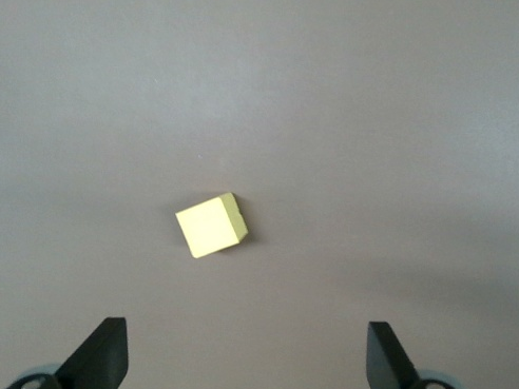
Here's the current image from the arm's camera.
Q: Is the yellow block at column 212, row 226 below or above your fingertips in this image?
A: Above.
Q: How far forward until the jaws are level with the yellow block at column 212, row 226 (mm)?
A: 325 millimeters forward.
